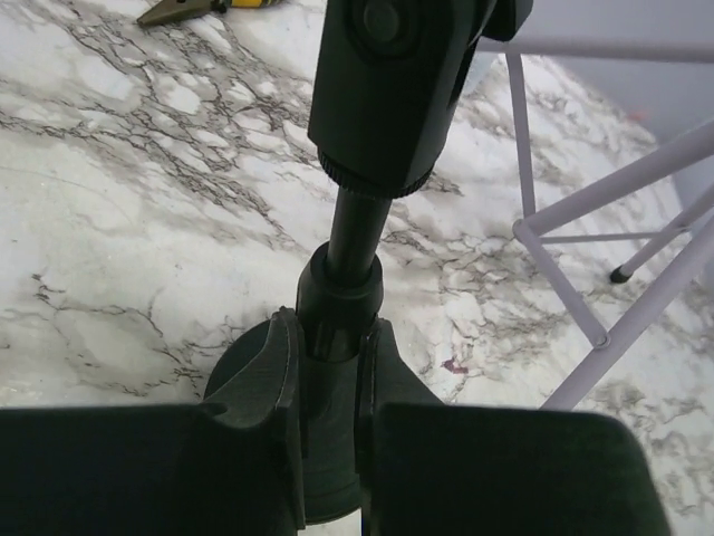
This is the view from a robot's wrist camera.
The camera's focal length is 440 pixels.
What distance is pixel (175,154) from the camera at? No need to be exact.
Approx. 27 centimetres.
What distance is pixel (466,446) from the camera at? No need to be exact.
Approx. 3 centimetres.
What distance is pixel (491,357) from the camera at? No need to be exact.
Approx. 37 centimetres.
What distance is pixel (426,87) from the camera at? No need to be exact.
Approx. 7 centimetres.
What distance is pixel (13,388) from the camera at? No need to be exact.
Approx. 19 centimetres.
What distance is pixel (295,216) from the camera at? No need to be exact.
Approx. 30 centimetres.
